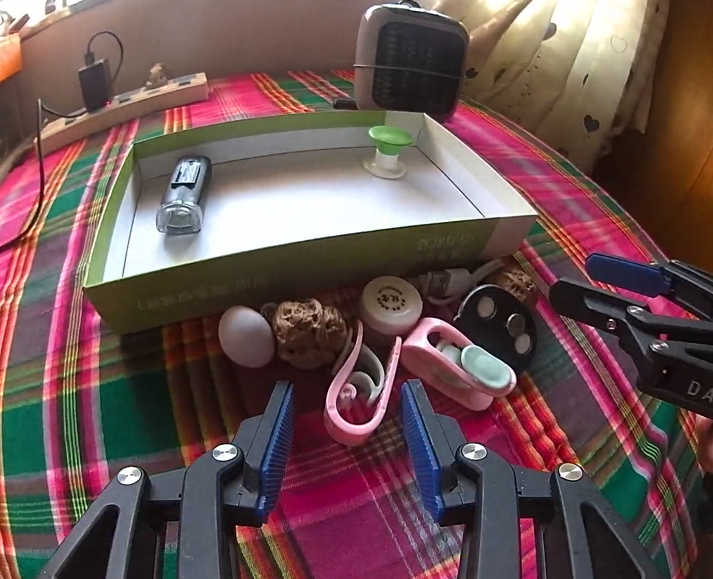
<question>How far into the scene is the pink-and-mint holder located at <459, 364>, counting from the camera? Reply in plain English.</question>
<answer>The image puts the pink-and-mint holder located at <459, 364> at a depth of 12.2cm.</answer>
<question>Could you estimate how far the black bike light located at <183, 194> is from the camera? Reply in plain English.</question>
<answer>The camera depth at the black bike light located at <183, 194> is 16.5cm.</answer>
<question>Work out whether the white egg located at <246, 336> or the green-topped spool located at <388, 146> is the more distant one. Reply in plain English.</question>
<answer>Out of the white egg located at <246, 336> and the green-topped spool located at <388, 146>, the one further from the camera is the green-topped spool.</answer>
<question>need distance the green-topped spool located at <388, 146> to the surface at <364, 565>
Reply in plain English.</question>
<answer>The direct distance between the green-topped spool located at <388, 146> and the surface at <364, 565> works out to 23.7cm.</answer>
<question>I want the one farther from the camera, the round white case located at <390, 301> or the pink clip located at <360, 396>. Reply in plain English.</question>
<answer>Between the pink clip located at <360, 396> and the round white case located at <390, 301>, the one that lies farther from the camera is the round white case.</answer>
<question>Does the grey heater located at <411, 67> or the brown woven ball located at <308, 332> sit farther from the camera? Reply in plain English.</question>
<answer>Checking the grey heater located at <411, 67> against the brown woven ball located at <308, 332>, the farther from the camera turns out to be the grey heater.</answer>
